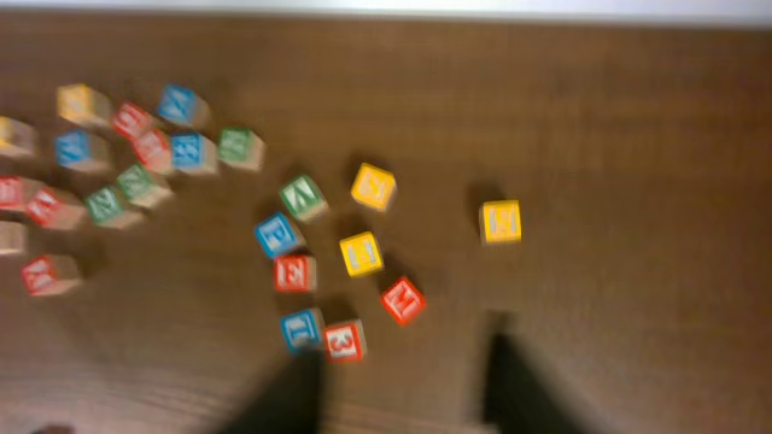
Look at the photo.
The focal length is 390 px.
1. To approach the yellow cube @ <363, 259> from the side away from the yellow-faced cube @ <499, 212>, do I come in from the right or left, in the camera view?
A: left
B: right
A
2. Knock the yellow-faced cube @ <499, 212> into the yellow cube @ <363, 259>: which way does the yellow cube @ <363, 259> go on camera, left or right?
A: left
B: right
A
